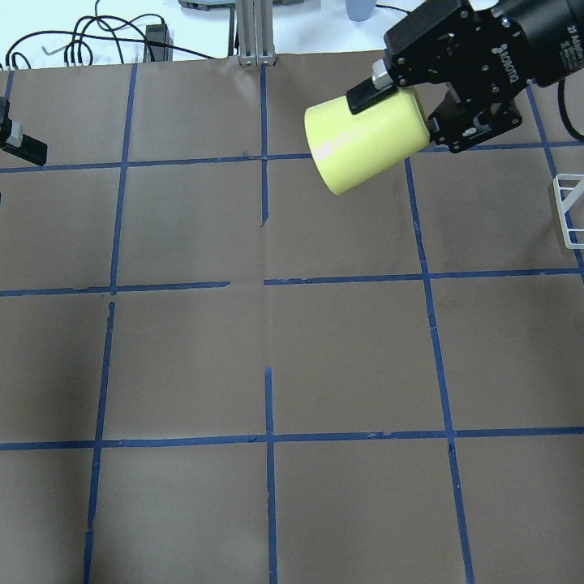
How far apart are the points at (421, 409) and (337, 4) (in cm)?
89.6
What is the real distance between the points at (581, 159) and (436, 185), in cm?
24.2
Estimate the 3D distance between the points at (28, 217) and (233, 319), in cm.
39.9
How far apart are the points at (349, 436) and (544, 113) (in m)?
0.666
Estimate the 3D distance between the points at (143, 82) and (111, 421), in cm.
64.0
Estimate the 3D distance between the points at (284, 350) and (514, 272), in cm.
37.4
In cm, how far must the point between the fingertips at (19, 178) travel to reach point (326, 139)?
28.7
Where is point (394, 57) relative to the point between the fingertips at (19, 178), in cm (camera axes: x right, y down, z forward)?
31.6, -5.9, -13.1
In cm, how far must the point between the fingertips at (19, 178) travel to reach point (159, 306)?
37.7
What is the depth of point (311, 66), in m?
1.056
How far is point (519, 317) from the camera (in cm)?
83.7
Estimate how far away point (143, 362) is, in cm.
84.0
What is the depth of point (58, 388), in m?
0.832
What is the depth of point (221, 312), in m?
0.866
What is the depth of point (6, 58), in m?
1.178
